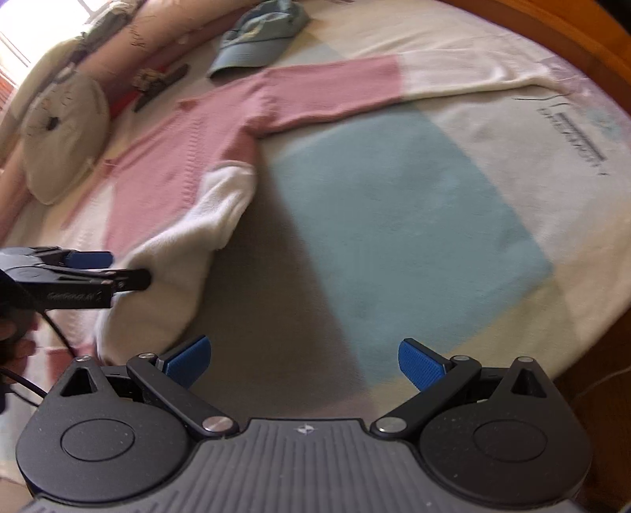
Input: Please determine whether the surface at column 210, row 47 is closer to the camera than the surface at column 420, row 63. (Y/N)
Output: N.
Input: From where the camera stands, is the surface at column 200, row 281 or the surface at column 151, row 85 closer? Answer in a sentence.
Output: Depth-wise, of the surface at column 200, row 281 and the surface at column 151, row 85, the nearer is the surface at column 200, row 281.
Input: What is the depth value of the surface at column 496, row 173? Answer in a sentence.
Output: The surface at column 496, row 173 appears at a camera distance of 208 millimetres.
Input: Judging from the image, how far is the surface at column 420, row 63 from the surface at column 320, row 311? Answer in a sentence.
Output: The 3D distance between the surface at column 420, row 63 and the surface at column 320, row 311 comes to 332 millimetres.
